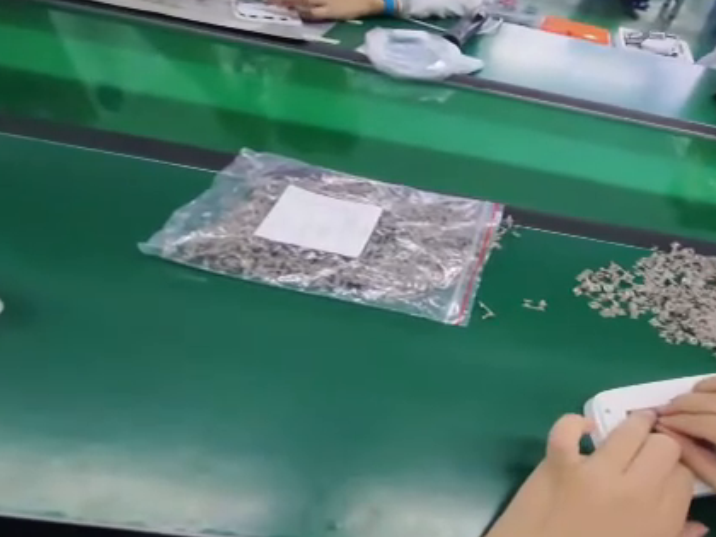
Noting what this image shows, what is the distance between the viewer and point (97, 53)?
978 millimetres

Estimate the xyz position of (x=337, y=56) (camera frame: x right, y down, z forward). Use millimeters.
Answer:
(-24, -380, 752)

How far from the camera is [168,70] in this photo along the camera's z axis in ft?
3.36

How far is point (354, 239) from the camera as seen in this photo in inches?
17.59

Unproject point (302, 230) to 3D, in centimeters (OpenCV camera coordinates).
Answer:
(-4.0, -4.1, 44.9)

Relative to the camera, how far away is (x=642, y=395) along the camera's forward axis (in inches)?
12.99

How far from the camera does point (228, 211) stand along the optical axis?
482 mm

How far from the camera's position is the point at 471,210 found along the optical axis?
0.49 m

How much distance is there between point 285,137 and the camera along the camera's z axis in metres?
1.15

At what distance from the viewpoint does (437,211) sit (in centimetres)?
48.6

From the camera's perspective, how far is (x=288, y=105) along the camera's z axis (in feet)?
3.59
